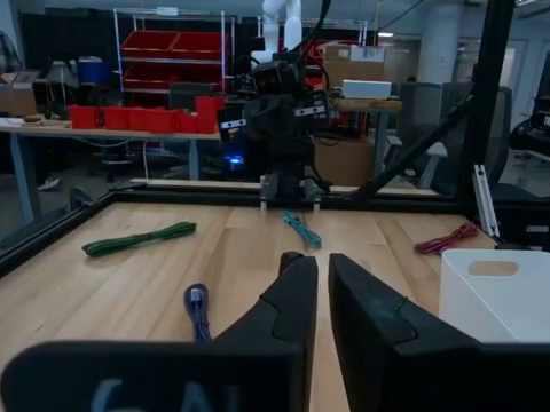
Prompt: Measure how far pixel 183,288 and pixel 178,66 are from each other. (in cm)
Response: 350.5 centimetres.

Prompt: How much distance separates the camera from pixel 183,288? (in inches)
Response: 18.6 inches.

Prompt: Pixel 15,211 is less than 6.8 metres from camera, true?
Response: Yes.

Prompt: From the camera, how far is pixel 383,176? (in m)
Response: 0.764 metres.

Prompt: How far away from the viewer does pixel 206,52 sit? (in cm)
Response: 350.2 centimetres.

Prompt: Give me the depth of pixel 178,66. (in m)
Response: 3.575 metres.

